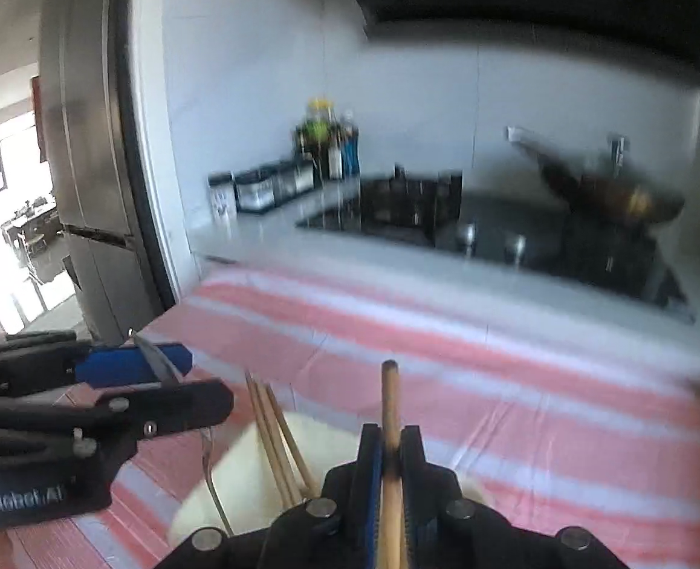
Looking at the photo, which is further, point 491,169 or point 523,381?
point 491,169

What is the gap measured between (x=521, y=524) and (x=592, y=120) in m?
0.923

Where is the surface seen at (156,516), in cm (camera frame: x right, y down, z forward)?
(-19.6, 21.2, 27.3)

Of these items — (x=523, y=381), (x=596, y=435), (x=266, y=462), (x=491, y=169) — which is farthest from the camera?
(x=491, y=169)

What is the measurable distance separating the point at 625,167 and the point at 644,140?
29.6 cm

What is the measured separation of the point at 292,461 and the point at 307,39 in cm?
110.9

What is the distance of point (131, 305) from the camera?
3.360 ft

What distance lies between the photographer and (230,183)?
2.529ft

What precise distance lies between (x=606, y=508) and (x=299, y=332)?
43.7cm

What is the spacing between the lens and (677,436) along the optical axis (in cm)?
28.0

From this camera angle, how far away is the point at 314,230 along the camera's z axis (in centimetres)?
71.5

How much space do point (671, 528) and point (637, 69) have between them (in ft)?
3.171

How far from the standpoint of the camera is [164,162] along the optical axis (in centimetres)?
68.0

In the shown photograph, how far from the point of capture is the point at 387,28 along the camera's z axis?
0.809m

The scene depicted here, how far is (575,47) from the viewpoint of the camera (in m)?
0.611

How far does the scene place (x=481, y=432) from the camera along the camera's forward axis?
0.340 meters

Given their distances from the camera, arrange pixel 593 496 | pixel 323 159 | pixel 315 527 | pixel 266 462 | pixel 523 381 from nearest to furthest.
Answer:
pixel 315 527 < pixel 266 462 < pixel 593 496 < pixel 523 381 < pixel 323 159

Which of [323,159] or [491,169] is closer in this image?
[491,169]

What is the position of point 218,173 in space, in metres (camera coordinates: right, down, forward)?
(-0.313, -0.269, 0.821)

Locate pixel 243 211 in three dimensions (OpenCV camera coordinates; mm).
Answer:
(-246, -171, 829)

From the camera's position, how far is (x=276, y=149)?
0.971 metres

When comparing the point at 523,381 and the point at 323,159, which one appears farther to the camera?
the point at 323,159

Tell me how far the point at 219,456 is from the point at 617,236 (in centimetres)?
70.1
